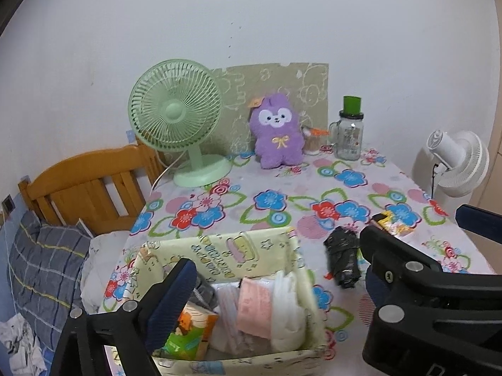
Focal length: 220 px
how wide is the purple plush, more than 300 millimeters? Return a boolean. -> false
How far from the camera would you say the purple plush is, in mm? Tell me briefly. -> I'd estimate 564 millimeters.
Determine the distance from the pillow near x=105, y=249 to the small packet near x=187, y=343. Answer in mm. Tell me briefly. -> Somewhere around 502 millimeters.
Is the pillow near x=105, y=249 farther from the camera than the fabric bin, or is it the other way around? Tell me briefly. -> It's the pillow.
